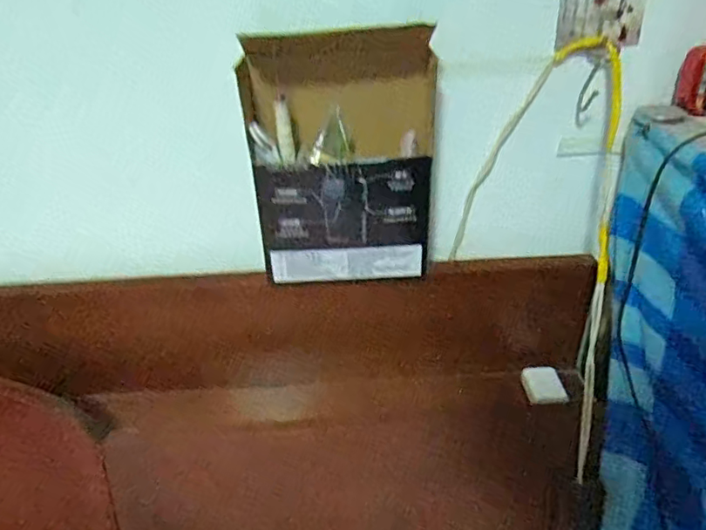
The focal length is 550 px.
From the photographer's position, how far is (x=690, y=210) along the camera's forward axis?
17.12 inches

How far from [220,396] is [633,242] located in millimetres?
474

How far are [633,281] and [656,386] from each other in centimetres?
10.0

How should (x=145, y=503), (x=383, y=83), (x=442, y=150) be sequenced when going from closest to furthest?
(x=383, y=83) < (x=442, y=150) < (x=145, y=503)

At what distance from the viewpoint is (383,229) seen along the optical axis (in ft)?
1.738

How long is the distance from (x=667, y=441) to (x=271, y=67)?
19.05 inches

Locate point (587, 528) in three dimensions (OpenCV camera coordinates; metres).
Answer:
(0.261, 0.294, 0.614)

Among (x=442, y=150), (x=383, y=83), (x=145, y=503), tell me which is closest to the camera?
(x=383, y=83)

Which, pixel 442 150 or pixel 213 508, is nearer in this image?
pixel 442 150

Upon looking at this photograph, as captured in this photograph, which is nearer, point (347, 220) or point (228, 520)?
point (347, 220)

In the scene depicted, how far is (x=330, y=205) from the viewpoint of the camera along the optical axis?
1.675 ft

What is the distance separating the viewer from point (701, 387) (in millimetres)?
437

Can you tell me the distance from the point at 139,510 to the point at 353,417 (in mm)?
267

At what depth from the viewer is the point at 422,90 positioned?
1.605ft

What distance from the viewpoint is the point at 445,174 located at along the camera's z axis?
0.565m

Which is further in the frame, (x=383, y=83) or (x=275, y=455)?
(x=275, y=455)

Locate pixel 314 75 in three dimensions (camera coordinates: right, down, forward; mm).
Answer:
(-34, -165, 479)

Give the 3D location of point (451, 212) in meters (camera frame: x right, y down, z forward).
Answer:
(0.105, -0.056, 0.582)

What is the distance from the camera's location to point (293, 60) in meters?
0.465

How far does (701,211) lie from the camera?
422 millimetres

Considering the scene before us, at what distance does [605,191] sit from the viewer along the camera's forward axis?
1.872ft

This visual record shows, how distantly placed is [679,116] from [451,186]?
0.706 ft

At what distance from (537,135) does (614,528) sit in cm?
42.4
